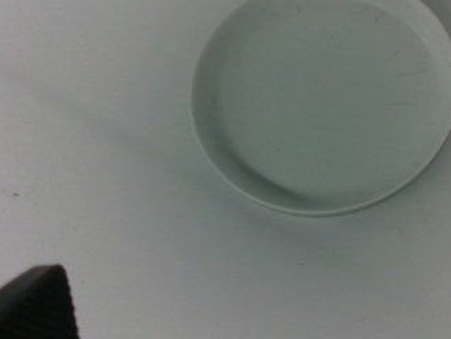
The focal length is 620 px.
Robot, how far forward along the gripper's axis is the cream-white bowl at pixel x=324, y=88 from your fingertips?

332 mm.

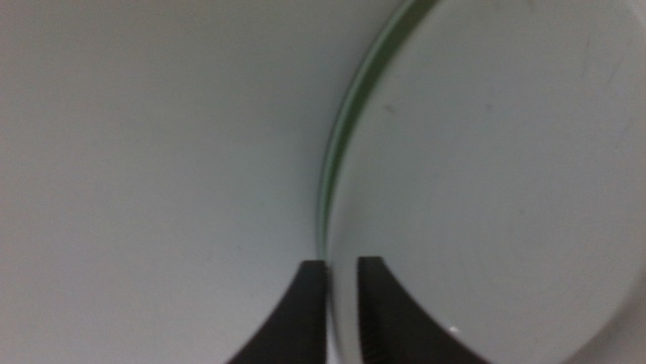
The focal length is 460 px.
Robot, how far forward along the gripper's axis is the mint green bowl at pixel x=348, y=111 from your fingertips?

45 mm.

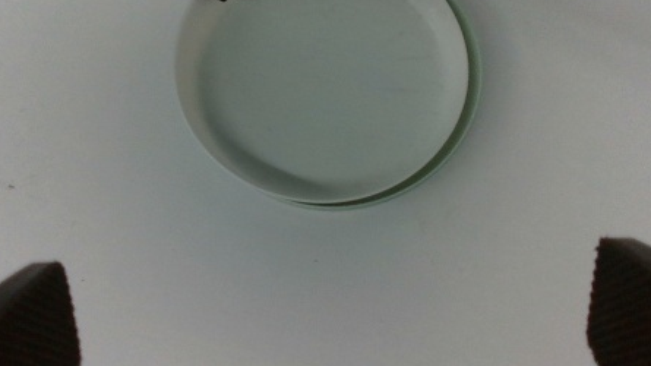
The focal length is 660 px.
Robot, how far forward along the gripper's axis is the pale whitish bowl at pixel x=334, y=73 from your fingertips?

332 mm.

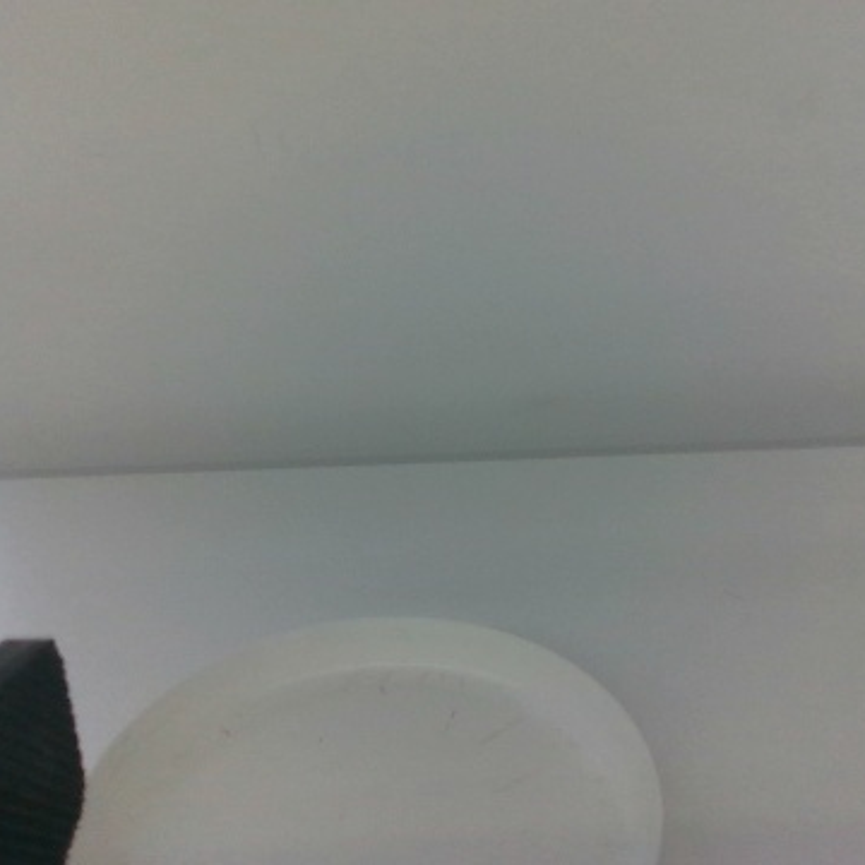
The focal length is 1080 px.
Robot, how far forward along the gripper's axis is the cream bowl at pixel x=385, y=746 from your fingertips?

217 mm.

